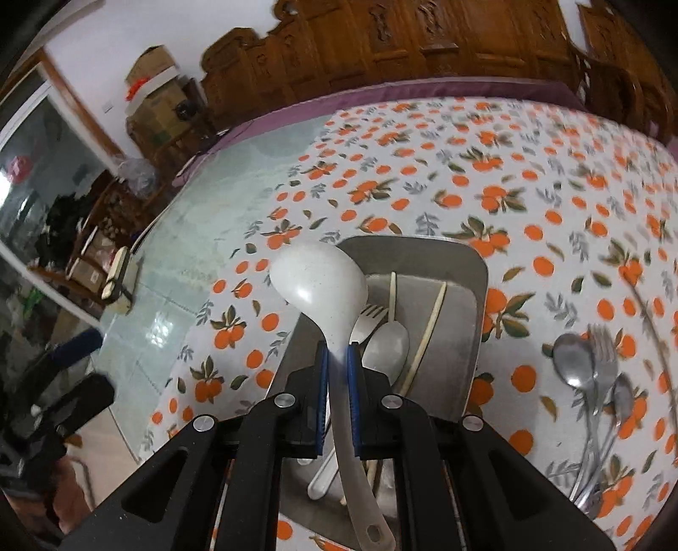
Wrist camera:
- the spot at x=266, y=109 z distance from camera: 48.9 in
- the spot at x=443, y=282 z distance from camera: 8.2 in
- the spot at x=176, y=137 z distance from camera: 50.4 in
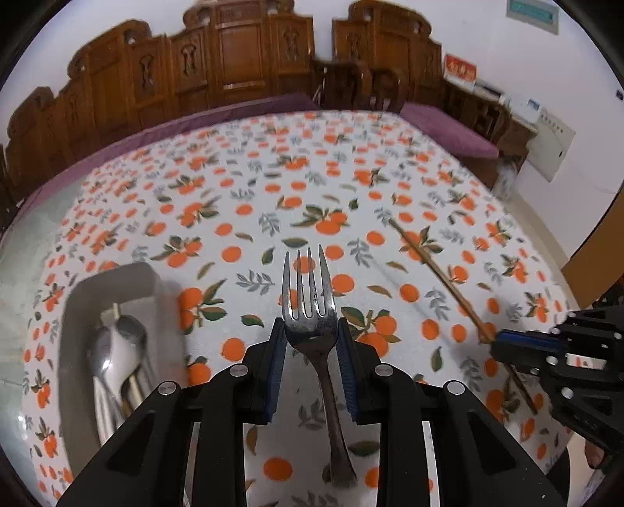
- the spot at x=127, y=221 z distance from camera: 10.8 in
- the spot at x=496, y=309 z distance from camera: 8.3 in
- the spot at x=311, y=441 z distance from camera: 5.7 in
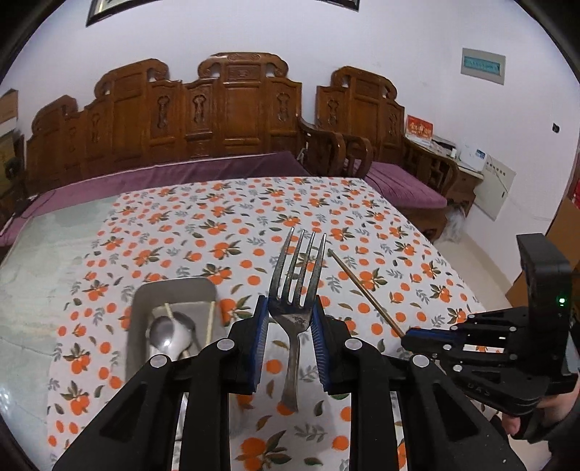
- the spot at x=381, y=132 z distance from camera: 52.2 in
- the spot at x=407, y=260 z distance from camera: 17.3 in
- the spot at x=458, y=157 z distance from camera: 53.4 in
